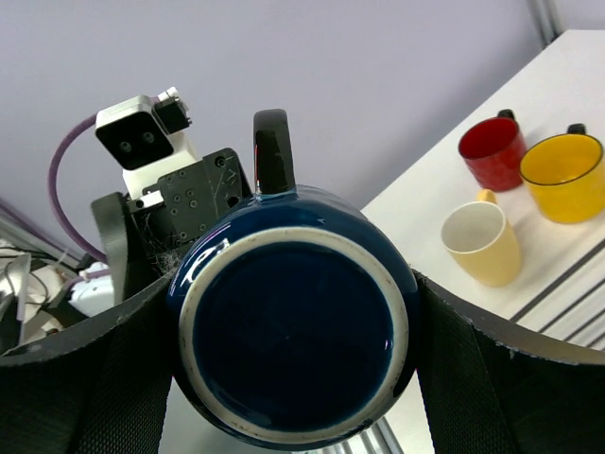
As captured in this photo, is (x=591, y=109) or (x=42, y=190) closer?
(x=591, y=109)

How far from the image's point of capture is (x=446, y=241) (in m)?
0.478

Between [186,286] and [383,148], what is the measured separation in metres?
0.749

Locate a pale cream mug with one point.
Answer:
(482, 241)

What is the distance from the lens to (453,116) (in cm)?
81.0

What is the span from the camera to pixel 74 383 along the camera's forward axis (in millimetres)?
71

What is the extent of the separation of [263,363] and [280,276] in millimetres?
27

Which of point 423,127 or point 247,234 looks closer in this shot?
point 247,234

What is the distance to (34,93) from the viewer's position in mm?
582

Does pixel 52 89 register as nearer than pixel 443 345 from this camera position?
No

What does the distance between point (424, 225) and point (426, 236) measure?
28 millimetres

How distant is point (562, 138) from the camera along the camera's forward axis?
0.475 metres

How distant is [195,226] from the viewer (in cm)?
25.5

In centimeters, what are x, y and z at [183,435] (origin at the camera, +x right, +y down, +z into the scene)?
(-20.0, 35.5, 62.6)

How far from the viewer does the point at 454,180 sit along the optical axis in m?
0.668

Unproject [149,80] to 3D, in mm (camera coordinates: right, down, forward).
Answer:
(-255, -248, 620)

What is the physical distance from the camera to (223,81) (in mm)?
650

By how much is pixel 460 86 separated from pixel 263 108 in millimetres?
428
